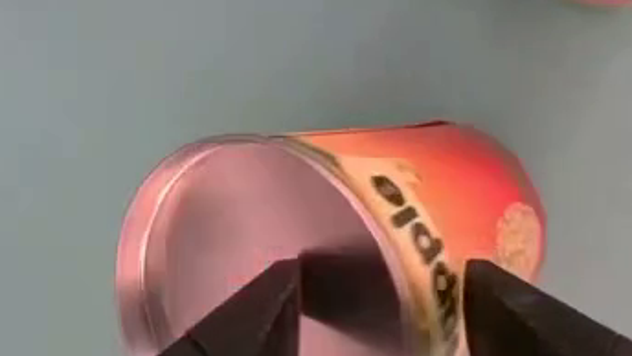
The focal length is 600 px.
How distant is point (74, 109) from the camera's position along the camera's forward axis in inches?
9.02

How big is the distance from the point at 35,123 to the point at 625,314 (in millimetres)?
231

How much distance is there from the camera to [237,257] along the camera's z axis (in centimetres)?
11.7

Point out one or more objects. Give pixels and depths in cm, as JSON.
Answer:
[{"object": "orange label", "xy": [462, 213], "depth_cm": 12.4}]

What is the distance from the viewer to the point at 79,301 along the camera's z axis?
24.9 cm

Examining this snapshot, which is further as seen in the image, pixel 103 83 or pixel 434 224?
pixel 103 83

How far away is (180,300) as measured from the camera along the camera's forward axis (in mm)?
123

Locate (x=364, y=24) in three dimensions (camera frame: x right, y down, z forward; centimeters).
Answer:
(1.7, -5.2, 20.6)

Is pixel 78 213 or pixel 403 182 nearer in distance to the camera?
pixel 403 182

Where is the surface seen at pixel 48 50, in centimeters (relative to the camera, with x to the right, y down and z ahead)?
(-9.8, -4.7, 22.5)

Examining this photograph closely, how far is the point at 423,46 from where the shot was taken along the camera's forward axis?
0.204 metres

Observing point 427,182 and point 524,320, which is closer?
point 524,320

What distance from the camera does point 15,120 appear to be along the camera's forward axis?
0.234 m

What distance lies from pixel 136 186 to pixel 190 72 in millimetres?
49

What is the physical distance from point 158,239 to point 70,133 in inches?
5.05

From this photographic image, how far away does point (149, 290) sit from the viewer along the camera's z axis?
0.400 ft

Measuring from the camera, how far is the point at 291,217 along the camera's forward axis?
10.9 cm

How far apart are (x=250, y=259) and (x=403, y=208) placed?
32mm
